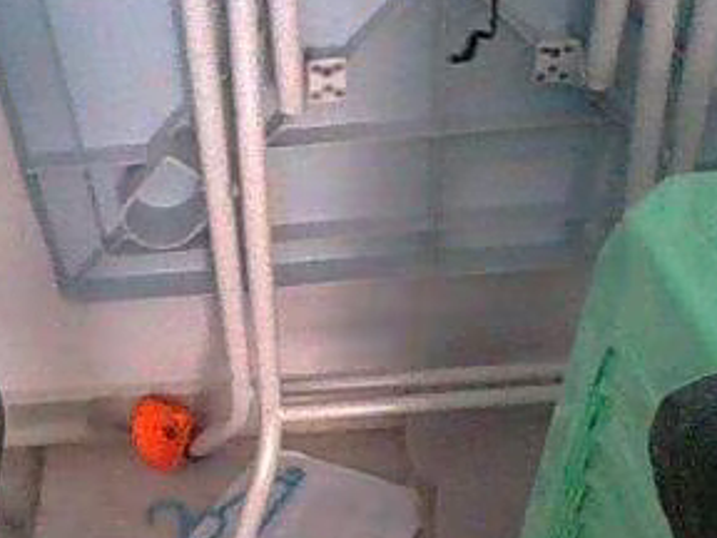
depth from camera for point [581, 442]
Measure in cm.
59.8 cm.
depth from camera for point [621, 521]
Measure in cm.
55.9 cm.
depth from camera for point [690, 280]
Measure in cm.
48.0 cm.
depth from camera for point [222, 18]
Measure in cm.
81.1 cm.
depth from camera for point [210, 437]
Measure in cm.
116.6 cm.
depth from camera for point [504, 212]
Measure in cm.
101.4 cm.
